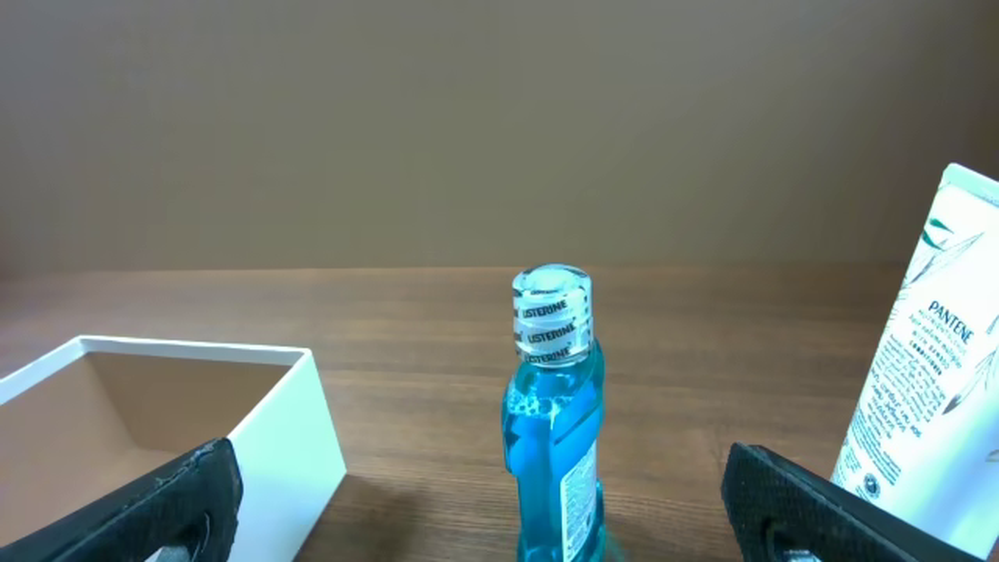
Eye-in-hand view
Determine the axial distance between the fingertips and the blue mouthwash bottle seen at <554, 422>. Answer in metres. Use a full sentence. Projected onto the approach axis, the distance from the fingertips to the blue mouthwash bottle seen at <554, 422> comes to 0.082 metres.
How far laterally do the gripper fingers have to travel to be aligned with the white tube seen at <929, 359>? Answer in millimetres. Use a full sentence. Relative to the jaws, the side-to-side position of the white tube seen at <929, 359> is 137 millimetres right.
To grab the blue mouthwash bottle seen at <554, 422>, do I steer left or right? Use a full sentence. To center on the blue mouthwash bottle seen at <554, 422>, the arm must translate right.
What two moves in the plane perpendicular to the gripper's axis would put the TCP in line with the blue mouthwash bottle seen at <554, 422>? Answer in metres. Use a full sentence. To center the blue mouthwash bottle seen at <554, 422> on the tool axis, the gripper moves 0.022 metres right and 0.059 metres down.
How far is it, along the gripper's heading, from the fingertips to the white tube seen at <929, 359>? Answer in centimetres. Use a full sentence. Ignoring sideways offset, the white tube seen at <929, 359> is ahead of the fingertips along the approach axis by 6.3 centimetres.
